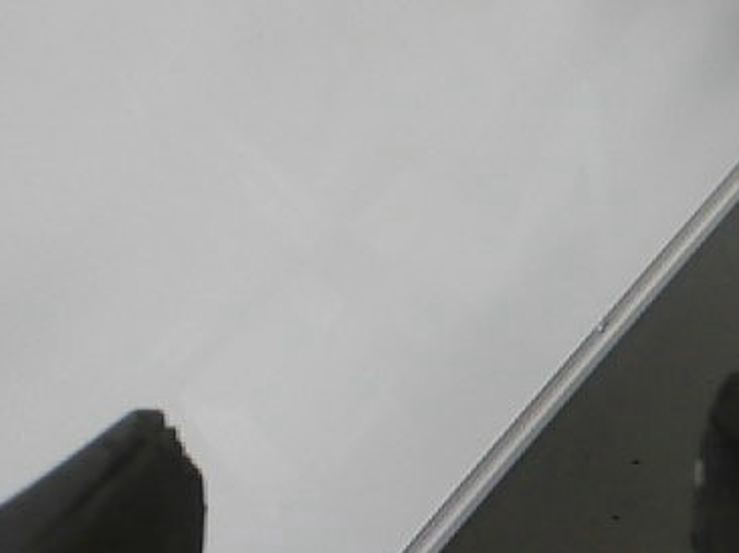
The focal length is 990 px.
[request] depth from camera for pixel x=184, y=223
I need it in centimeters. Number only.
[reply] 37.6
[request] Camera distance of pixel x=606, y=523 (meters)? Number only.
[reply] 1.109
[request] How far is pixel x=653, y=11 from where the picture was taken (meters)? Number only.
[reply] 0.457
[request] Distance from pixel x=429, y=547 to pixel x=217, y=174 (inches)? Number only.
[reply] 8.3
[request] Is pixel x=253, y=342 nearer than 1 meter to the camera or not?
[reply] Yes
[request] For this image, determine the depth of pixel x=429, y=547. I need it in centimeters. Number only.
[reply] 47.2
